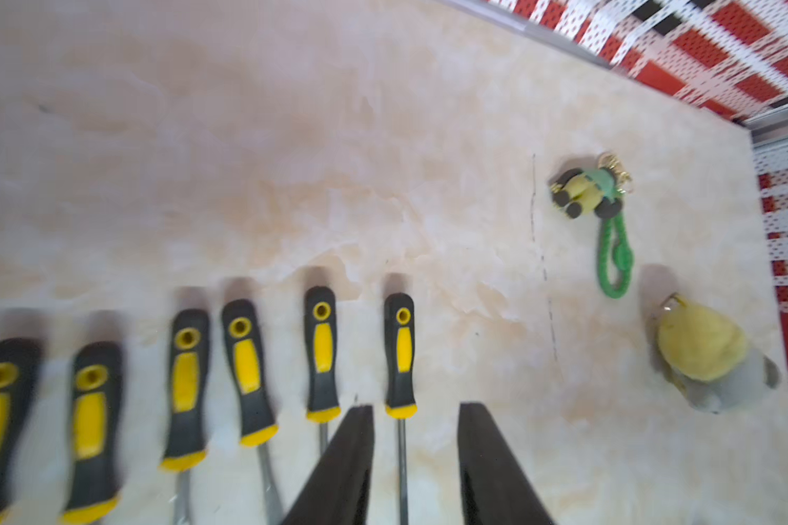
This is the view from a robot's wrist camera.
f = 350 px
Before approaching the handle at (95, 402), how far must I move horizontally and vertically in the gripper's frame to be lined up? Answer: Left by 12.4 cm, then down by 3.3 cm
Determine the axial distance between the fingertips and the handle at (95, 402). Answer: 3.1 cm
